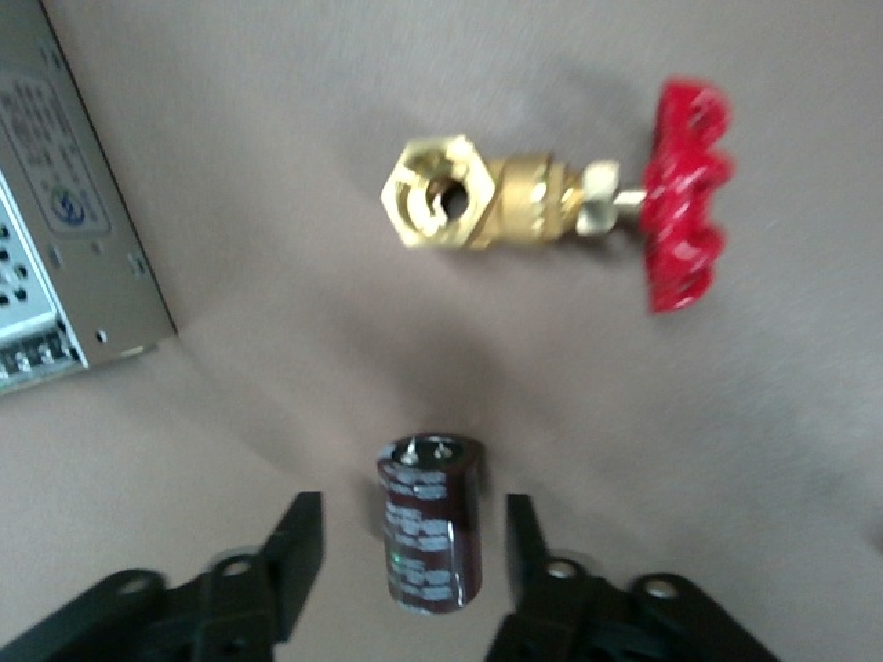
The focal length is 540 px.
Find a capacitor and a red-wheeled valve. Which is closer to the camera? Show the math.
Capacitor: pixel (431, 541), depth ≈ 14.7 cm
Red-wheeled valve: pixel (552, 207), depth ≈ 12.4 cm
Compare the depths: 12.4 < 14.7
Closer: red-wheeled valve
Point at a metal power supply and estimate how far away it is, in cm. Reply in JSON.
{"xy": [57, 207], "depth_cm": 14.6}
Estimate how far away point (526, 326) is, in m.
0.161
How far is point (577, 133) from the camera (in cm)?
14.6
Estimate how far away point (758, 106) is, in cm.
13.8
